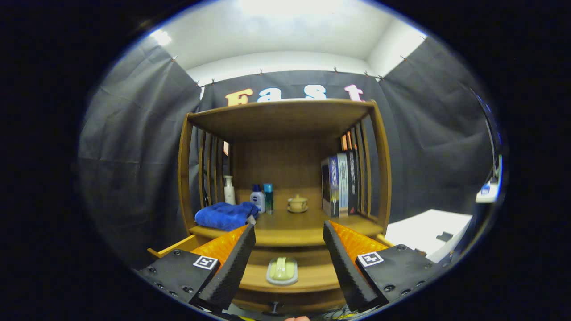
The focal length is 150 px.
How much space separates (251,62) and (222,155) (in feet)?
5.719

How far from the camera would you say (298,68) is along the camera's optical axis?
1354mm

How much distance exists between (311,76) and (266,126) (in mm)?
1286

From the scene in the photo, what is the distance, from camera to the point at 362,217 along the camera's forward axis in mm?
413

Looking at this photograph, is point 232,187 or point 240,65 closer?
point 232,187

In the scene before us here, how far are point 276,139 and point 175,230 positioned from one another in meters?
1.010

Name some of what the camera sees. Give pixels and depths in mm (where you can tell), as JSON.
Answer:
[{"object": "countertop", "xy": [294, 227], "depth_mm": 402}, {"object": "pulled-out drawer", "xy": [308, 278]}, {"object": "small lidded pot", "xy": [297, 203], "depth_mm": 560}, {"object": "handle", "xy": [282, 270], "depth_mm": 257}, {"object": "blue cloth", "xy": [223, 215], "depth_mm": 360}]

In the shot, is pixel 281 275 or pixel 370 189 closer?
pixel 281 275

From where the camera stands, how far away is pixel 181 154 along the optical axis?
329mm

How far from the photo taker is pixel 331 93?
125.3 cm

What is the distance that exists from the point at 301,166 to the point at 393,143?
101.8 centimetres

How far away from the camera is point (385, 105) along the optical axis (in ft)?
3.801

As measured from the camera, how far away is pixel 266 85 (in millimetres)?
1306

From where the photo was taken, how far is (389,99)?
117.6 cm

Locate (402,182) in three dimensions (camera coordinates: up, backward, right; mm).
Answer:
(-166, -1011, 1008)

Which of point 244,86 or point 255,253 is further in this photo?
point 244,86

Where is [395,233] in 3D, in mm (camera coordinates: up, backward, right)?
(-324, -424, 443)

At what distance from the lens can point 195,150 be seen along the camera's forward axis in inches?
42.59
